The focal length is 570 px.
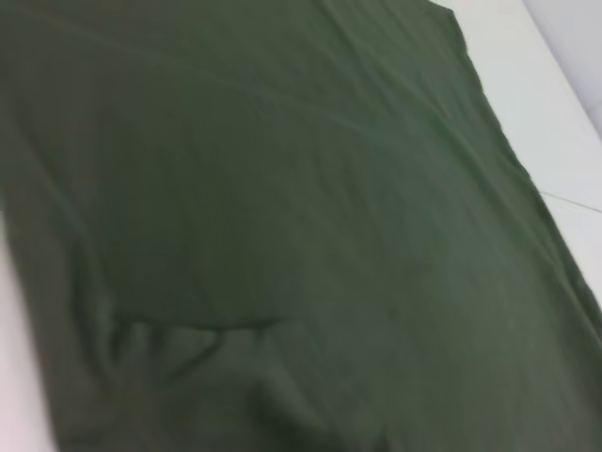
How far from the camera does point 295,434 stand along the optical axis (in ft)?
0.797

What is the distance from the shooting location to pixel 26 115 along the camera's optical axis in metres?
0.243

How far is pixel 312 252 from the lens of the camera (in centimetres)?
31.1

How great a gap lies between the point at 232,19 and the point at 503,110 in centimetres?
35.7

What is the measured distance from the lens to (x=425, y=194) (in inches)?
16.53

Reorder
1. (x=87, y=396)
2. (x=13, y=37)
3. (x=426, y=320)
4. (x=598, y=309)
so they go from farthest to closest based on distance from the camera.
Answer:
(x=598, y=309)
(x=426, y=320)
(x=13, y=37)
(x=87, y=396)

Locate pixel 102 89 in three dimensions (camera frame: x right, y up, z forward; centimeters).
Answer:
(-9.2, 6.7, 27.6)

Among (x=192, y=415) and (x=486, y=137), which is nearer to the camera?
(x=192, y=415)

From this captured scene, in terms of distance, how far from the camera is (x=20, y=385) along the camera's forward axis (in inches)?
7.55

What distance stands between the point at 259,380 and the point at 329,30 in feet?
1.020

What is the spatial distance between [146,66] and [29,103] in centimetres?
7.4

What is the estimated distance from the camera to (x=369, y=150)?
40.2cm

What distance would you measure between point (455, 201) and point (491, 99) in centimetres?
22.2

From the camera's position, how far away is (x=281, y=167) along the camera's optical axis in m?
0.332

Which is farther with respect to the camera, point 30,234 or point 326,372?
point 326,372

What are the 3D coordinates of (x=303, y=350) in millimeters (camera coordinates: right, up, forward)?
(4, -57, 270)

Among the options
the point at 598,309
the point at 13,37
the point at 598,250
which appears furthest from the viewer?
the point at 598,250

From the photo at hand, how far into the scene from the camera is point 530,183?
1.796ft

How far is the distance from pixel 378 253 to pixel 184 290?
14.2 cm

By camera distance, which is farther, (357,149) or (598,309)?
(598,309)

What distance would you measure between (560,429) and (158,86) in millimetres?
323

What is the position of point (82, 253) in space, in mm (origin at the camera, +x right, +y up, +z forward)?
(-83, -10, 227)

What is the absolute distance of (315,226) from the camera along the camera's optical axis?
324 mm
